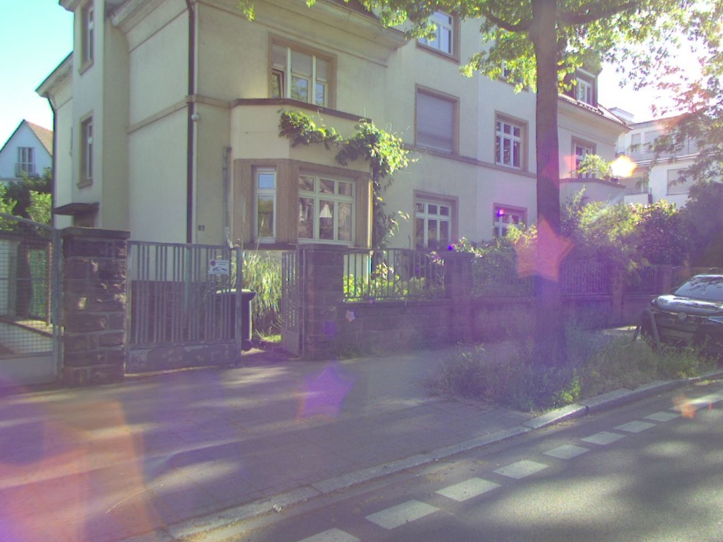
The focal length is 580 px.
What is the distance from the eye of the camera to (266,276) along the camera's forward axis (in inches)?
479

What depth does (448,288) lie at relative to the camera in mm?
11506

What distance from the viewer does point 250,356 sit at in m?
9.60

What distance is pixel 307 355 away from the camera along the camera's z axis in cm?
924

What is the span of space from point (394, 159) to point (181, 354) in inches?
365

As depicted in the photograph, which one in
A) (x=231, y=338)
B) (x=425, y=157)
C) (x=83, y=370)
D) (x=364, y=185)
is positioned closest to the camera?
(x=83, y=370)

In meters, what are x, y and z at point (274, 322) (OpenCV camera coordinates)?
(-1.76, 1.01, 11.96)

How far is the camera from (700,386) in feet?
26.7

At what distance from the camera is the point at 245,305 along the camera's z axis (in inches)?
417

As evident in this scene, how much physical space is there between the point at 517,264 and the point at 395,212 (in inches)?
195

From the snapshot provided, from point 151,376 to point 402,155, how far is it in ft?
37.9

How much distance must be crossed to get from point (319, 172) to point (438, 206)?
576 cm

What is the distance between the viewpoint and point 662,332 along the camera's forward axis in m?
10.9

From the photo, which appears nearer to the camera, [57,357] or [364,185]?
[57,357]

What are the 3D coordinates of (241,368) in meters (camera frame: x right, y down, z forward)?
(-1.66, 1.30, 8.17)

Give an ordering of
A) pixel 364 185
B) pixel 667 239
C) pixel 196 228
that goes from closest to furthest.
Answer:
1. pixel 196 228
2. pixel 364 185
3. pixel 667 239

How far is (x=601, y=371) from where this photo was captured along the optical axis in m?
7.73

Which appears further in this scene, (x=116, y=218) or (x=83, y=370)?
(x=116, y=218)

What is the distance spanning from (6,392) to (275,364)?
329cm

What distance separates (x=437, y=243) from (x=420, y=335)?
832cm

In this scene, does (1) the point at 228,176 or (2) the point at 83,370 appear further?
(1) the point at 228,176

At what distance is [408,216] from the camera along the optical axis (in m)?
17.7

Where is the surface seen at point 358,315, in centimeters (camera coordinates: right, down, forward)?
(-5, 72, 984)
